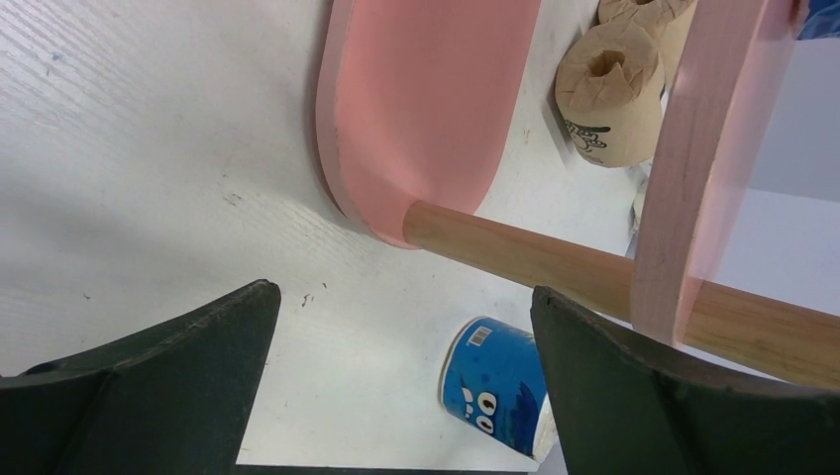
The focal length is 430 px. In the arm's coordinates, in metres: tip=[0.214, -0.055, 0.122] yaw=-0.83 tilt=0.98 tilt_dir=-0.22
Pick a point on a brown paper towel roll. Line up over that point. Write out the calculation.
Brown paper towel roll: pixel (610, 76)
Where the gripper would land: (232, 219)
Gap right in the image ≈ 0.359 m
Gap up in the image ≈ 0.066 m
Image right, in the arm's axes = (cos(yaw), sin(yaw)) = (cos(-0.83), sin(-0.83)) = (0.675, -0.738)
Image up, in the arm's axes = (-sin(yaw), cos(yaw)) = (0.738, 0.675)
Move = gap right × image right + gap up × image up = 0.359 × (0.675, -0.738) + 0.066 × (0.738, 0.675) = (0.291, -0.220) m
Target = tip + move = (0.214, -0.055) + (0.291, -0.220) = (0.505, -0.275) m
Distance to move = √(0.291² + (-0.220)²) = 0.365 m
Lined up already (within 0.02 m)? 0.365 ≥ 0.02, so no
